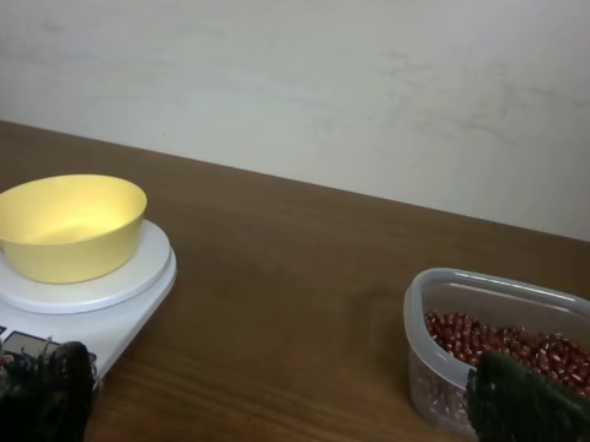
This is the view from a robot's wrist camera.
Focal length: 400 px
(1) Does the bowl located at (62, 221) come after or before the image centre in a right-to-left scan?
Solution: after
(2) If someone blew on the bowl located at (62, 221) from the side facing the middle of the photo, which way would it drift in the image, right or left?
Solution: left
